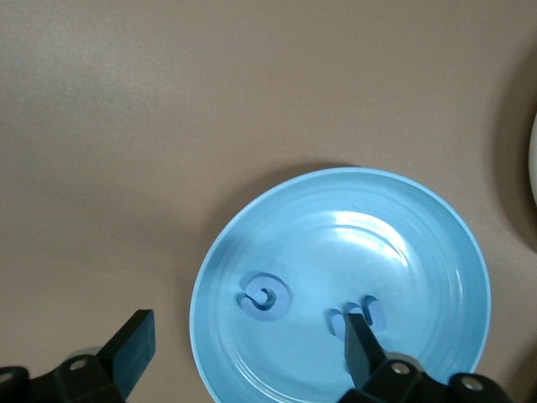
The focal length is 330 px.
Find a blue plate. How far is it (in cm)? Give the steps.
Location: (338, 237)
Edge pixels: (190, 311), (482, 257)
Span in the image = sqrt((482 - 190)^2 + (311 - 257)^2) = 297 px
Physical span ≈ 19.0 cm
Depth = focal length * physical span / span in the image = 330 * 19.0 / 297 = 21.1 cm
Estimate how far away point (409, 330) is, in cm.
23.5
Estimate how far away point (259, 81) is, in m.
0.211
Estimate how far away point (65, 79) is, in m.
0.201
